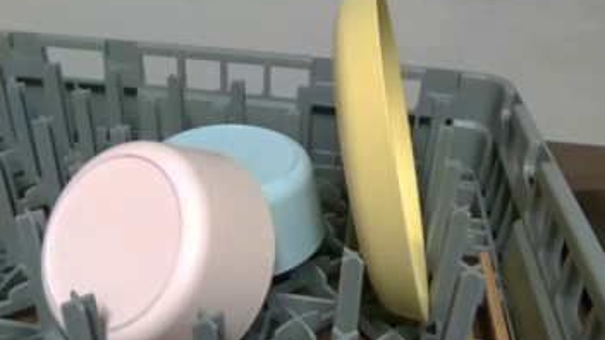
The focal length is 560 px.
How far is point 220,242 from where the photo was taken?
0.245 metres

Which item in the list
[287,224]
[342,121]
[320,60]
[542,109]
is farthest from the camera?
[542,109]

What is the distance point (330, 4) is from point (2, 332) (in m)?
0.426

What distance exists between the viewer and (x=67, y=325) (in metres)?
0.224

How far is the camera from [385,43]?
317 mm

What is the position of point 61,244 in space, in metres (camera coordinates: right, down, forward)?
(-0.117, 0.036, 0.265)

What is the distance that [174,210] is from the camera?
246 mm

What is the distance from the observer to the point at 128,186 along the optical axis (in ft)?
0.853

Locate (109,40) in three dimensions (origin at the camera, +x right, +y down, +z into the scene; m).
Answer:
(-0.177, -0.118, 0.515)

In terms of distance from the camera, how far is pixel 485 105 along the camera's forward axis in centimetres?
48.2

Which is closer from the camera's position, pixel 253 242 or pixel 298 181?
pixel 253 242

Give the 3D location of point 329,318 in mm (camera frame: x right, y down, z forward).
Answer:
(16, 89, 331)

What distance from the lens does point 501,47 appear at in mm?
578

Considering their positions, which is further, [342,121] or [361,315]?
[361,315]

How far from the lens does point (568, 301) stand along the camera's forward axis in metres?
0.272

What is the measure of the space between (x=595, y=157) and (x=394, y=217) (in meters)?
0.438

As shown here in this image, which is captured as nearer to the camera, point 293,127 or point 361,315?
point 361,315

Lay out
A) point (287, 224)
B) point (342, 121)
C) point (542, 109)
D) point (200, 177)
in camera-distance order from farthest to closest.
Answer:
1. point (542, 109)
2. point (287, 224)
3. point (200, 177)
4. point (342, 121)

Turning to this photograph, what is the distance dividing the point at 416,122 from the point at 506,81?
0.266ft

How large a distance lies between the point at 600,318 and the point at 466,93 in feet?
0.928

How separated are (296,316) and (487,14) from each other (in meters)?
0.391

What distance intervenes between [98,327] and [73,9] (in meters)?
0.486

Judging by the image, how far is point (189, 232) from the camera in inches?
9.50
